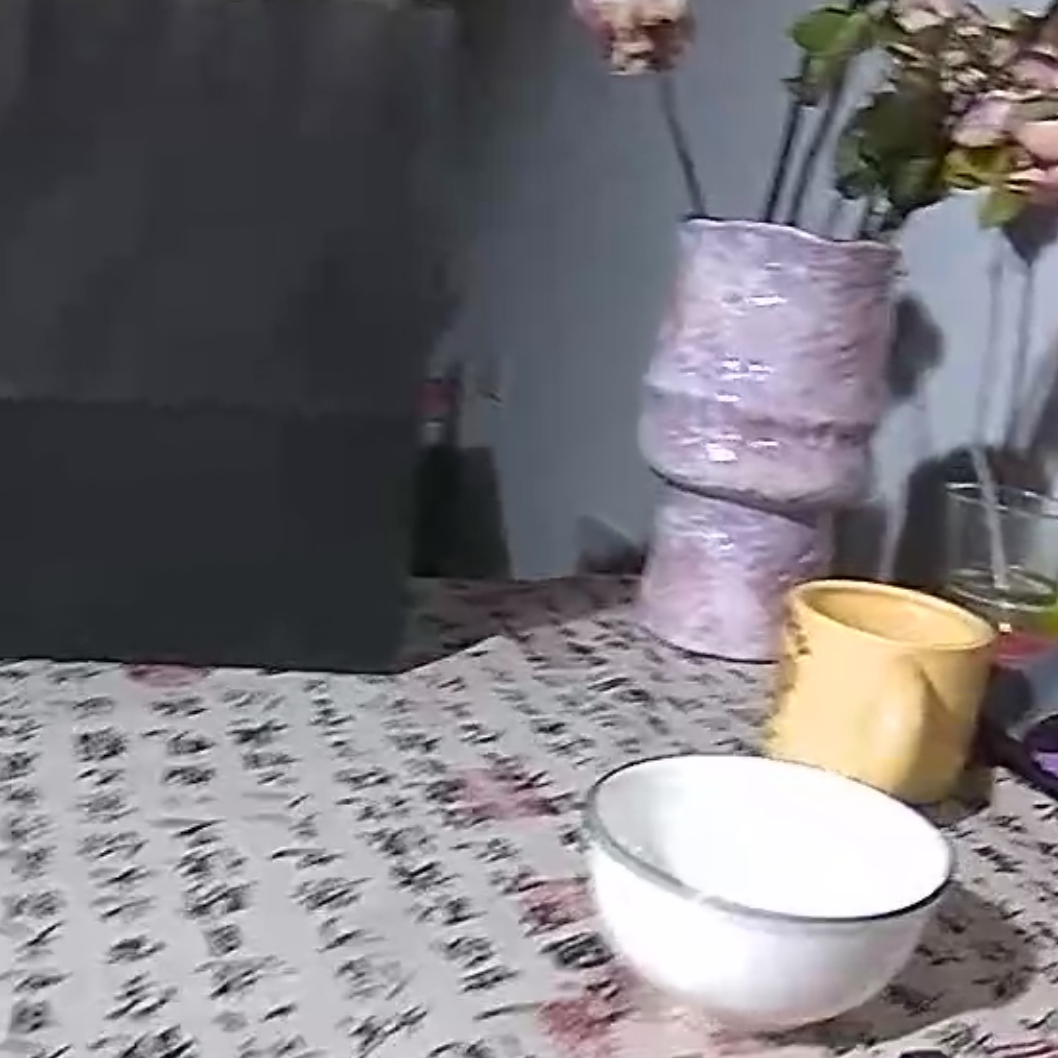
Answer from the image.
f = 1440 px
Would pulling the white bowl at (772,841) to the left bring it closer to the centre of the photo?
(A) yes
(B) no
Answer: (A) yes
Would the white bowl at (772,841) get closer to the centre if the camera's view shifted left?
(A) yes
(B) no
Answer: (B) no
